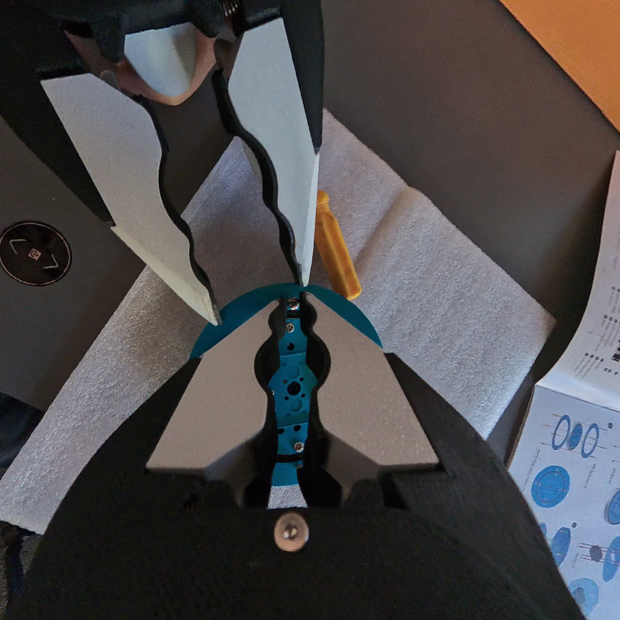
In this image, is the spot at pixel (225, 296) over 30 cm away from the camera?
No.
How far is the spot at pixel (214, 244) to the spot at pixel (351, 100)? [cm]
13.0
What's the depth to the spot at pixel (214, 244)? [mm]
180
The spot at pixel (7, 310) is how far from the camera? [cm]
15.5
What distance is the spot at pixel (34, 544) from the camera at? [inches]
29.5
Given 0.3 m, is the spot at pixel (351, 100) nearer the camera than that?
Yes.
